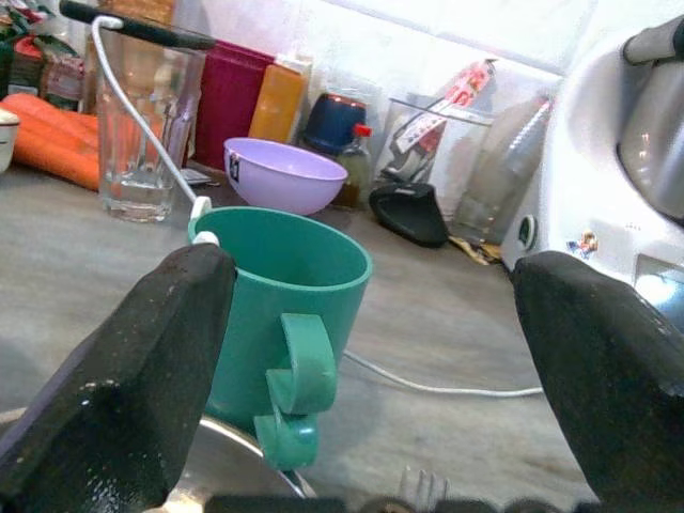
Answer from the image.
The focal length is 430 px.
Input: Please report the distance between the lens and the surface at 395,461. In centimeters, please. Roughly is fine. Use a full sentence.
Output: The surface at 395,461 sits 22 cm from the camera.
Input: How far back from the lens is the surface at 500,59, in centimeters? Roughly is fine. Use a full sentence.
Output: Looking through the camera, the surface at 500,59 is about 60 cm away.
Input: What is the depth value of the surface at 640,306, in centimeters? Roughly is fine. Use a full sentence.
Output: The distance from the camera to the surface at 640,306 is 7 cm.
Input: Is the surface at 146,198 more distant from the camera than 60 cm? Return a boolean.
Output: False
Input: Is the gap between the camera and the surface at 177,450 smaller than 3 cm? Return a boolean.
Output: False
